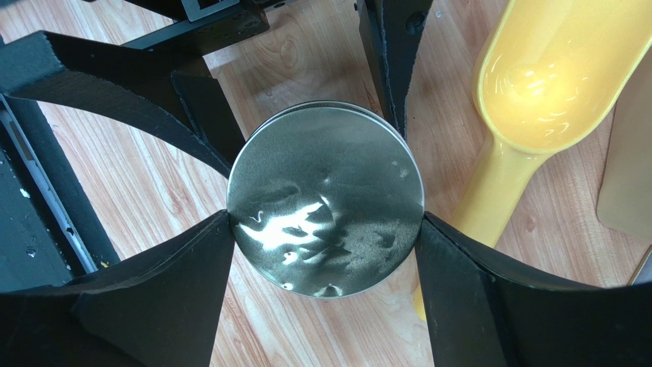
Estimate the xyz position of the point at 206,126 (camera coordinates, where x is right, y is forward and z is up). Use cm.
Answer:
(-5.1, 14.4, 2.5)

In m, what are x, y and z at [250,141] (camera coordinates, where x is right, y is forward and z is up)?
(-0.028, 0.130, 0.016)

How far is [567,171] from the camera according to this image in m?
0.188

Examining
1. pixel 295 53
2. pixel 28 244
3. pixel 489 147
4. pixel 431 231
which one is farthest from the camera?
pixel 28 244

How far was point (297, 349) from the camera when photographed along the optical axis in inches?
8.95

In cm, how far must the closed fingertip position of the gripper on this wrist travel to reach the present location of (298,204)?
2.1

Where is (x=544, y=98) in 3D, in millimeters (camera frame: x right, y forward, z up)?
(111, 162, 42)

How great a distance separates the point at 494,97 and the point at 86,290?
0.171 m

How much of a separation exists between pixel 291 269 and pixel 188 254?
0.048 metres

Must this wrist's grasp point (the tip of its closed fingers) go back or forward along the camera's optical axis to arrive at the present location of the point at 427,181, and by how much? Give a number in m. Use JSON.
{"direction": "forward", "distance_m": 0.048}

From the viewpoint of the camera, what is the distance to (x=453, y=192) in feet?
0.645

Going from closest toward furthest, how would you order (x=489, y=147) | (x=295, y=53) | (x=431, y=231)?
(x=431, y=231) → (x=489, y=147) → (x=295, y=53)

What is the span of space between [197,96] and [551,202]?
0.665 ft

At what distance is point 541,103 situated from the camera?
16.2cm

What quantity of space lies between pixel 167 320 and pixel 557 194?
0.686 feet

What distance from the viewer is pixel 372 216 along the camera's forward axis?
131 millimetres

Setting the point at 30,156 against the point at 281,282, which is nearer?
the point at 281,282

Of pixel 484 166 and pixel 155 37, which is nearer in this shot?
pixel 155 37

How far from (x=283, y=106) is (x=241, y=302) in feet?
0.440

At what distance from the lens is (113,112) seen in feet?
0.372

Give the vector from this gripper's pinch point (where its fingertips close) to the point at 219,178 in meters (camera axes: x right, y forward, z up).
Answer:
(-0.065, 0.061, 0.019)

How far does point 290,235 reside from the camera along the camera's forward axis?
5.30 inches

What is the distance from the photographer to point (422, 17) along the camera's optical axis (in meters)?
0.111

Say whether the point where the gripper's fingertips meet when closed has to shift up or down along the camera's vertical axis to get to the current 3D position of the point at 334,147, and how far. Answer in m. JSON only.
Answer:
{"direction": "up", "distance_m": 0.031}

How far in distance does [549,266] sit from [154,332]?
21.6cm

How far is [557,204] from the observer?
192 mm
